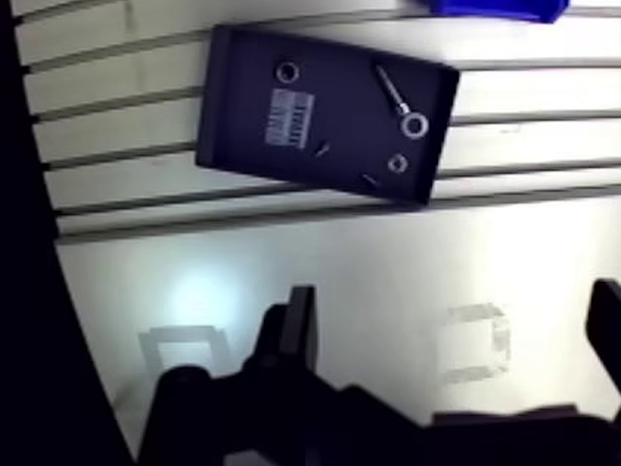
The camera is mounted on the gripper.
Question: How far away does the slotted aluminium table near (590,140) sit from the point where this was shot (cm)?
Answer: Approx. 49.2 cm

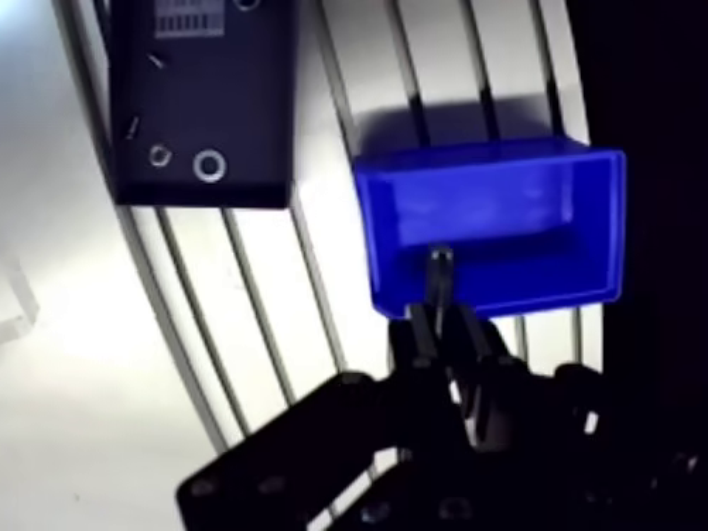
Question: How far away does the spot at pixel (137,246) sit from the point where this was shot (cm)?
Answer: Approx. 39.5 cm

